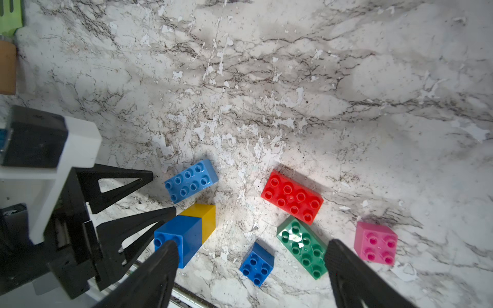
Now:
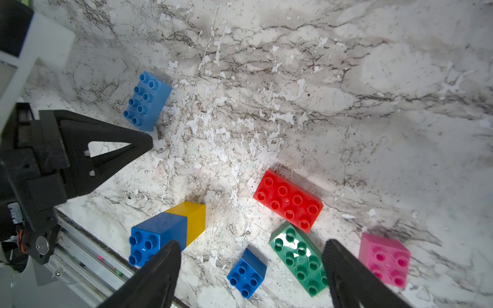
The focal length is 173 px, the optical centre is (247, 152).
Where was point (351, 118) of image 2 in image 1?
[345, 121]
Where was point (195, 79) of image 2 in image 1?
[200, 88]
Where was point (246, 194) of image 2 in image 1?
[252, 193]
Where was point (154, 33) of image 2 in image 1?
[157, 44]
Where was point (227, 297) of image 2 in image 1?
[239, 287]
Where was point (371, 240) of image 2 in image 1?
[364, 227]
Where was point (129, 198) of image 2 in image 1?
[140, 203]
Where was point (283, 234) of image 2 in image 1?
[288, 227]
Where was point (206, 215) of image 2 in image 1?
[216, 214]
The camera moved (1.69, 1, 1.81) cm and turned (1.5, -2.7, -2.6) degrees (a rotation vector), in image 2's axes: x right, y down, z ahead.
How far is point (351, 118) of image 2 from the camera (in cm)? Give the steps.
Same point in image 1: (345, 121)
Lens distortion: small
Corrected for the turn = (345, 121) rotated by (-1.5, 2.7, 2.6) degrees = (357, 130)
Disparity in y = 130 - 118 = 12 px
Pixels from centre = 130 - 152 = -22 px
Depth = (focal length × move down - pixels from centre × move ahead) / disparity = (173 × 1 - (-22) × 1.81) / 12 = (173 - (-39.82)) / 12 = 212.82 / 12 = 17.7 cm
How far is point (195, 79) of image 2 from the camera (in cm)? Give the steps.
Same point in image 1: (200, 88)
Lens distortion: small
Corrected for the turn = (200, 88) rotated by (-1.5, 2.7, 2.6) degrees = (212, 92)
Disparity in x = 212 - 195 = 17 px
Pixels from centre = 212 - 247 = -35 px
Depth = (focal length × move right - pixels from centre × move ahead) / disparity = (173 × 1.69 - (-35) × 1.81) / 17 = (292.37 - (-63.35)) / 17 = 355.72 / 17 = 20.9 cm
